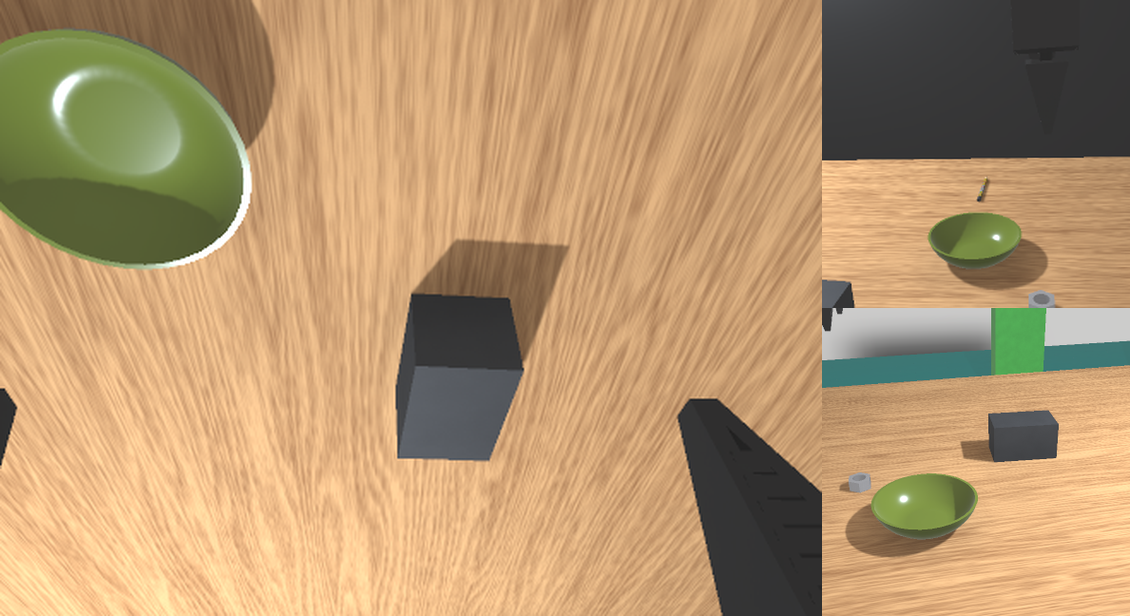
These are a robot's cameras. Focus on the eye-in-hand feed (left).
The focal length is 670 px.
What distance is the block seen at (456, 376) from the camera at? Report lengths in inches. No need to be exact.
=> It's 14in away.
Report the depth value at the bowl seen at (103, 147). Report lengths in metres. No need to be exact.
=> That's 0.29m.
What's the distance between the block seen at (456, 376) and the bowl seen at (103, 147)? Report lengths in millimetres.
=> Somewhere around 200mm.
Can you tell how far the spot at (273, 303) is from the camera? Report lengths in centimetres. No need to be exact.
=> Looks like 38cm.
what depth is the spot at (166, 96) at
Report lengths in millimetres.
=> Its depth is about 277mm.
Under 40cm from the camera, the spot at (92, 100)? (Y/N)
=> Y
